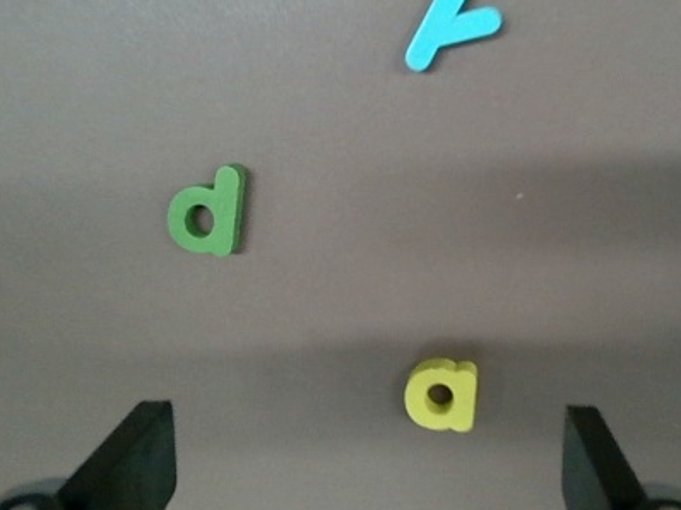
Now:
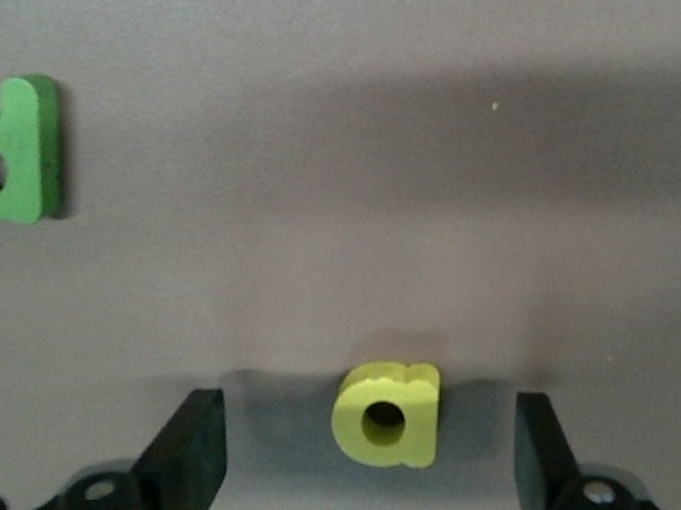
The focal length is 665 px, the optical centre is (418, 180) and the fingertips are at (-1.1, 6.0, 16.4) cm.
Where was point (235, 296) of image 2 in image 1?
[346, 308]
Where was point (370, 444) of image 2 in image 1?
[429, 412]
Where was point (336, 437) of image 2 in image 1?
[406, 406]
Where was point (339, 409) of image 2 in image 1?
[410, 387]
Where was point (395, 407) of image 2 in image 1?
[448, 389]
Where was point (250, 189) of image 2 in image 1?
[362, 239]
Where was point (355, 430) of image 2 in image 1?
[419, 402]
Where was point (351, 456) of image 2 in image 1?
[416, 421]
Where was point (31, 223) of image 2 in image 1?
[224, 256]
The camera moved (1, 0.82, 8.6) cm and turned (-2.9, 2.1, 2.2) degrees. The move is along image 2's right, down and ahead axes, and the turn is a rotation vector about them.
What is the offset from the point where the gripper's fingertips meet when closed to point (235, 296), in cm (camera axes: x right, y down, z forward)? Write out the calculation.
Same point in image 1: (346, 308)
Lens distortion: small
Without the rotation = (346, 308) rotated by (2.9, -2.1, -2.2) degrees = (326, 277)
Disparity in x = 326 - 235 = 91 px
Pixels from centre = 326 - 418 = -92 px
Depth = (focal length · move right - pixels from centre · move ahead) / disparity = (665 · 1 - (-92) · 8.6) / 91 = (665 - (-791.2)) / 91 = 1456.2 / 91 = 16.0 cm
Right of the camera = (x - centre x) · depth / focal length = (235 - 418) · 16.0 / 665 = -4.4 cm
Down from the camera = (y - centre y) · depth / focal length = (296 - 180) · 16.0 / 665 = 2.8 cm
From the fingertips = (right, down, depth) - fingertips = (-4.4, 2.8, 16.0) - (-1.1, 6.0, 16.4) = (-3.3, -3.2, -0.4) cm
Between the fingers? no
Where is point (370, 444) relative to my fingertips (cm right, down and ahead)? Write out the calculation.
Same point in image 1: (429, 412)
Lens distortion: small
Without the rotation = (429, 412) rotated by (2.9, -2.1, -2.2) degrees = (413, 375)
Disparity in y = 375 - 444 = -69 px
Pixels from centre = 375 - 180 = 195 px
Depth = (focal length · move down - pixels from centre · move ahead) / disparity = (665 · 0.82 - 195 · 8.6) / (-69) = (545.3 - 1677) / (-69) = -1131.7 / (-69) = 16.4 cm
Right of the camera = (x - centre x) · depth / focal length = (370 - 418) · 16.4 / 665 = -1.2 cm
Down from the camera = (y - centre y) · depth / focal length = (444 - 180) · 16.4 / 665 = 6.5 cm
From the fingertips = (right, down, depth) - fingertips = (-1.2, 6.5, 16.4) - (-1.1, 6.0, 16.4) = (-0.1, 0.5, 0.0) cm
Between the fingers? yes
